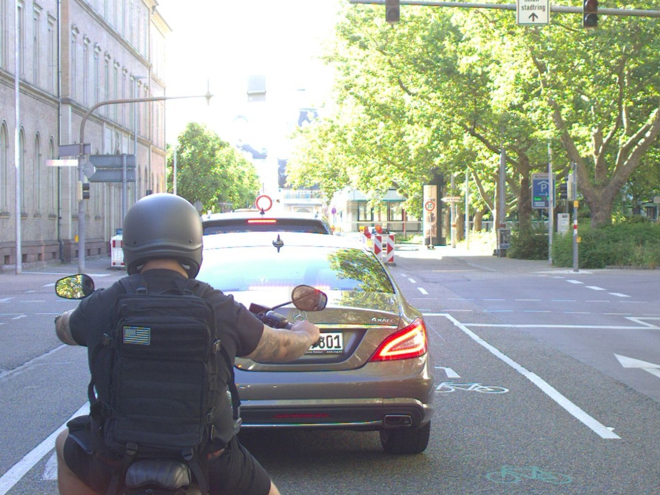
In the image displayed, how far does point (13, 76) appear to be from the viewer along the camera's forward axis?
4881 cm

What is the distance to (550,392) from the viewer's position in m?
15.0

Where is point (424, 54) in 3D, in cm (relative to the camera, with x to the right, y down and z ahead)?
(427, -868, 7527)

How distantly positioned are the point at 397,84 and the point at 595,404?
62.3 m

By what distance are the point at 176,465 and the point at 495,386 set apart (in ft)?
35.3

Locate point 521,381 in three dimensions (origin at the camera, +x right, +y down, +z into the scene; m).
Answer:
(1.83, 1.27, 15.93)

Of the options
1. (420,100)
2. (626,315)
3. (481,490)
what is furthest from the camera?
(420,100)

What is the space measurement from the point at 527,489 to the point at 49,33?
155 feet

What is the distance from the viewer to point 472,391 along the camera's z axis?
1501 centimetres

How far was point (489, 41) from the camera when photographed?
6048cm

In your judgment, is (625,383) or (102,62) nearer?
(625,383)

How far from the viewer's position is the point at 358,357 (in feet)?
32.1

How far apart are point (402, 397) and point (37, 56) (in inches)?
1798

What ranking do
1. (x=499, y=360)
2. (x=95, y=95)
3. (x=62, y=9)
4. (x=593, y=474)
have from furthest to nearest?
1. (x=95, y=95)
2. (x=62, y=9)
3. (x=499, y=360)
4. (x=593, y=474)

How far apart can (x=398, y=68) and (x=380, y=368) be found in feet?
222

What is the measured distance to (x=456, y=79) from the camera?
7038 cm

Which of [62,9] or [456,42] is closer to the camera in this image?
[62,9]

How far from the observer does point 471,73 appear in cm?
6945

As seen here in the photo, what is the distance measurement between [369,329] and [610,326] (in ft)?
51.3

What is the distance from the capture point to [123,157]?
64677mm

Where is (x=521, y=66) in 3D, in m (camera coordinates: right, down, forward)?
(6.65, -6.25, 57.94)

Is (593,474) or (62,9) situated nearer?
(593,474)

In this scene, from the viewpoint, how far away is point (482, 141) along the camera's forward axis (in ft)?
245
